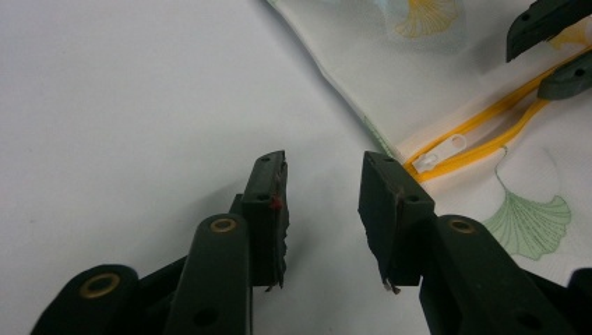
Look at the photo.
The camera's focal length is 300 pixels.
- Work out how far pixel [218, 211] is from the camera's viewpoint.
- Approximately 12.9 centimeters
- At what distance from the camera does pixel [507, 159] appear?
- Approximately 16.2 centimeters
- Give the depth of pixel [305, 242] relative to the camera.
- Approximately 12.9 centimeters
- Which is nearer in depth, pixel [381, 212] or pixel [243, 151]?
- Pixel [381, 212]
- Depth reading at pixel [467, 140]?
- Approximately 16.3 centimeters
